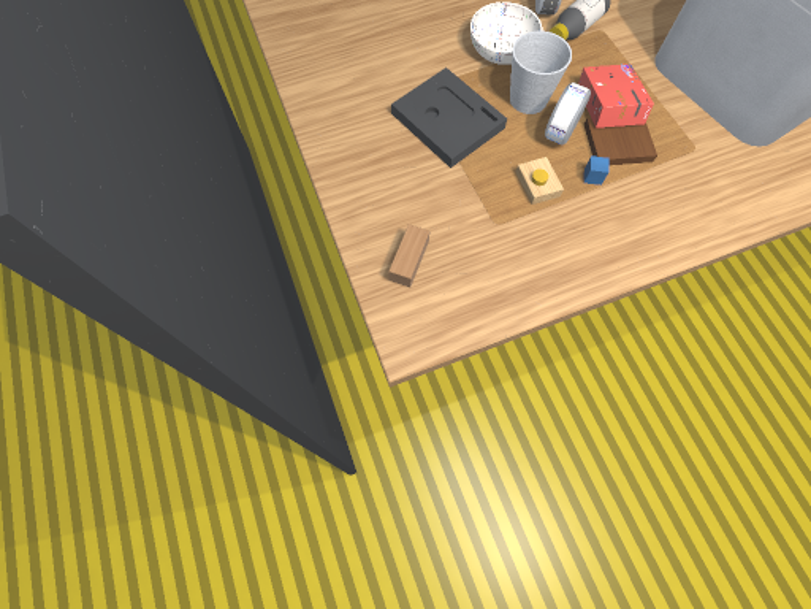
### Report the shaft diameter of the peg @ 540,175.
About 0.02 m.

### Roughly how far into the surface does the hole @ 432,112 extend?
About 0.01 m.

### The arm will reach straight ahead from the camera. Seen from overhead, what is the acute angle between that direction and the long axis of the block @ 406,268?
About 21°.

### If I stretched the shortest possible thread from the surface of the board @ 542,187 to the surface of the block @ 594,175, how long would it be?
About 0.04 m.

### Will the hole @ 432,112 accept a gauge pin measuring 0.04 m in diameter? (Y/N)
N.

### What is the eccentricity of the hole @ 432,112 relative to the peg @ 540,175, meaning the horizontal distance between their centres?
About 0.20 m.

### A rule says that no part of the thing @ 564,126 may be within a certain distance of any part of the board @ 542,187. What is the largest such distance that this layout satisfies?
About 0.03 m.

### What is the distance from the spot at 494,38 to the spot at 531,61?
About 0.12 m.

